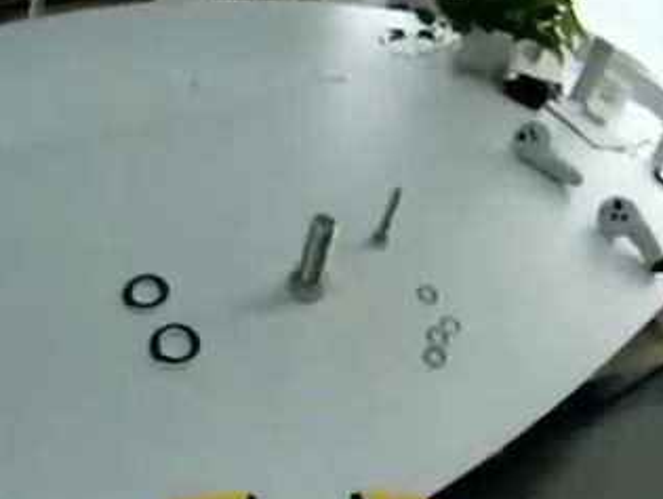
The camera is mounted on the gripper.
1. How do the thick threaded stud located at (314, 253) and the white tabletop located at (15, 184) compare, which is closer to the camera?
The thick threaded stud.
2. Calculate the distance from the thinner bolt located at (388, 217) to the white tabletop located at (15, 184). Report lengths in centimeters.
37.2 cm.
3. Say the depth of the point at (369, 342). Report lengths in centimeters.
32.6 cm.
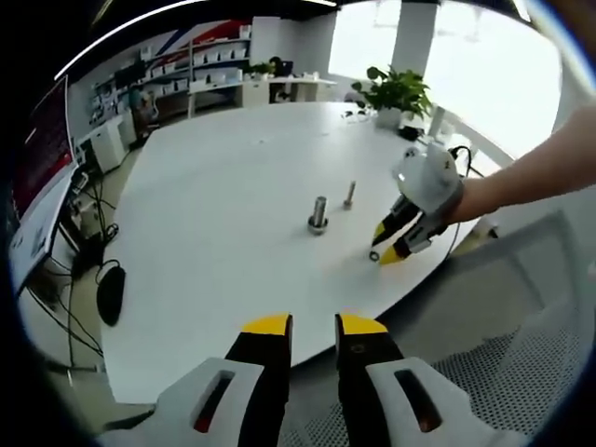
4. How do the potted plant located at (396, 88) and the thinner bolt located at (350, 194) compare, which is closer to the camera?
The thinner bolt.
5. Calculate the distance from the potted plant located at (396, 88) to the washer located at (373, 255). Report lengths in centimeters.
85.9 cm.
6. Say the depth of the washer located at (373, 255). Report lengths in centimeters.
32.9 cm.
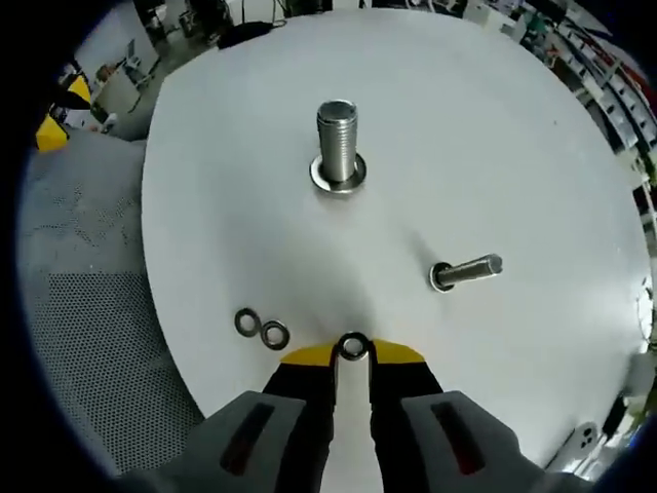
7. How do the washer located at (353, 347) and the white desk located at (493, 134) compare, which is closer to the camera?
The washer.
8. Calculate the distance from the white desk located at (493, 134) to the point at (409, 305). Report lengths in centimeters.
20.0 cm.
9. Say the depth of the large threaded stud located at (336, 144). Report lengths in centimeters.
9.8 cm.
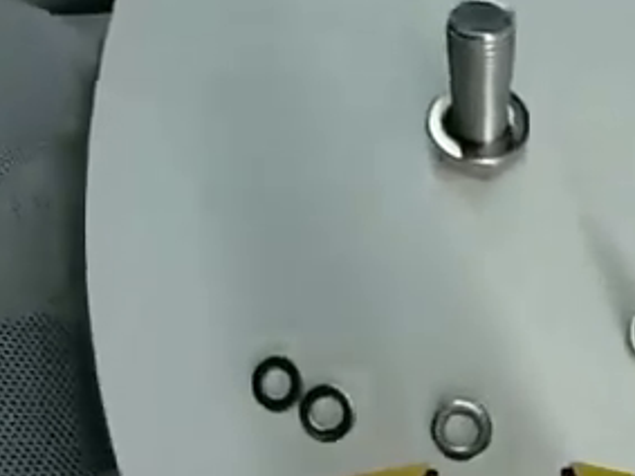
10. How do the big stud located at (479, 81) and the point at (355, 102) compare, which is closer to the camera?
The big stud located at (479, 81).
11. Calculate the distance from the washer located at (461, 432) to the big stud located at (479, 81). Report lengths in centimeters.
10.8 cm.
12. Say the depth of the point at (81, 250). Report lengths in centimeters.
23.4 cm.
